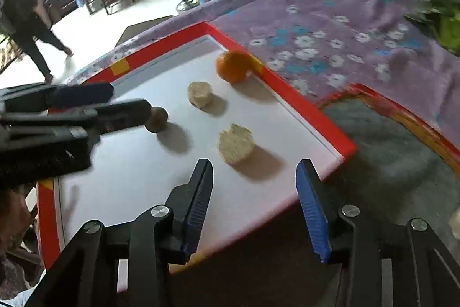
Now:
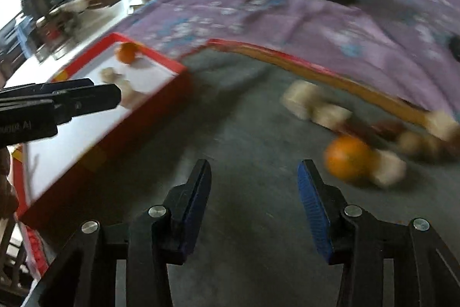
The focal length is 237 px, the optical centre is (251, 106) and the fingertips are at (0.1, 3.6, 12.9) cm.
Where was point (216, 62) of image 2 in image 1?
[372, 129]
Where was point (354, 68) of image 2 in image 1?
out of view
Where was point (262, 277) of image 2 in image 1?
out of view
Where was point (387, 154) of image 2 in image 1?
out of view
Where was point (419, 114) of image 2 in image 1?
out of view
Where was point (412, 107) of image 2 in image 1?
out of view
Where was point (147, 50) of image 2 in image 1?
[264, 70]
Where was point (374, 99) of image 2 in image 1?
out of view
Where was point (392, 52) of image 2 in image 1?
out of view
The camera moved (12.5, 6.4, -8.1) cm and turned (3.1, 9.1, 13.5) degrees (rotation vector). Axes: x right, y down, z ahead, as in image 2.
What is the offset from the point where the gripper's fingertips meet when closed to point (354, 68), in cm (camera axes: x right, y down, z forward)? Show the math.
Match in image 1: out of view, so can't triangulate
Depth by eye ~ 24.7 cm
Right of the camera ~ 11.7 cm
Down from the camera ~ -4.3 cm
Offset = (right, down, depth) - fingertips = (11.7, -4.3, 24.7) - (0.1, 3.6, 12.9) = (11.6, -7.9, 11.8) cm
If I closed now, would that point be between the fingertips? no
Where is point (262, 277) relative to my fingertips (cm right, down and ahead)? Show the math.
Match in image 1: out of view, so can't triangulate
Depth by eye ~ 13.4 cm
Right of the camera ~ 0.8 cm
Down from the camera ~ 12.0 cm
Offset = (right, down, depth) - fingertips = (0.8, 12.0, 13.4) - (0.1, 3.6, 12.9) = (0.7, 8.4, 0.5) cm
If I closed now, would that point be between the fingertips? no
